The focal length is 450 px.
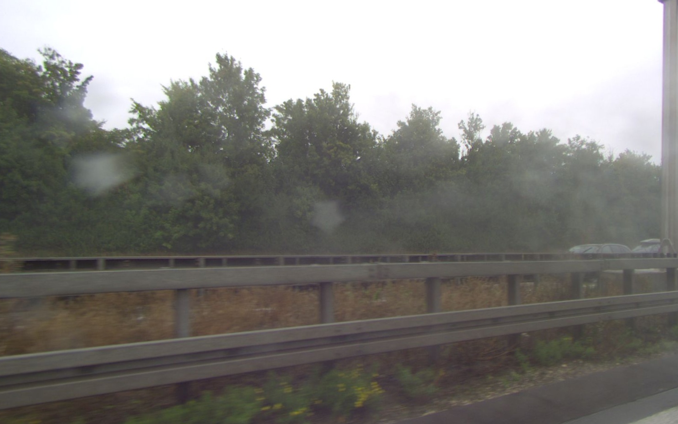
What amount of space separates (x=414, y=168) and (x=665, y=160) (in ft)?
91.5

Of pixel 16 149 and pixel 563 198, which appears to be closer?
pixel 16 149

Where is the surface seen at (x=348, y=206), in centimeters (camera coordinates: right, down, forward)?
(73, -38, 3503)

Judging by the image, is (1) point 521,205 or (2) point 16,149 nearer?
(2) point 16,149

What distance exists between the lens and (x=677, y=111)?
11089 mm

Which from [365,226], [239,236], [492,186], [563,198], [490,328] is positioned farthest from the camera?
[563,198]

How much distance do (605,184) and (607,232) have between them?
21.0ft

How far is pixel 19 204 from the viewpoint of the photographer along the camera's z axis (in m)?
23.2

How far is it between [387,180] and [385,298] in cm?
3126

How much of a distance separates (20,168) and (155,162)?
6.94m

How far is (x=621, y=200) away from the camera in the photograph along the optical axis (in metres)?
54.2

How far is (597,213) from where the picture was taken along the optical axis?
50599 millimetres

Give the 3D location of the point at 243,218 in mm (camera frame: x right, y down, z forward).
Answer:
(-6340, 431, 29864)

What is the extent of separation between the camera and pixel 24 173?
23451 millimetres

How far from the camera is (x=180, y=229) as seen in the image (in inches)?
1040

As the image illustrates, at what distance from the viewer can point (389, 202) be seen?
122 ft

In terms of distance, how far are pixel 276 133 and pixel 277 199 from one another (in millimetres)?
7164

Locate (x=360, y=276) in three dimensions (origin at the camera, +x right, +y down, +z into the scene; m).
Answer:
(0.20, 0.60, 4.28)

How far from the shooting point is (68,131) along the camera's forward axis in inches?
1029

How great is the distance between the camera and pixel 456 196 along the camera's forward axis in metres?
40.6

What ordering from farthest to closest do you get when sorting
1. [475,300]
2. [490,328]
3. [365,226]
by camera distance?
[365,226]
[475,300]
[490,328]

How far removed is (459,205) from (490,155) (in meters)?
6.98

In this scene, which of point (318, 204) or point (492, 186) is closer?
point (318, 204)
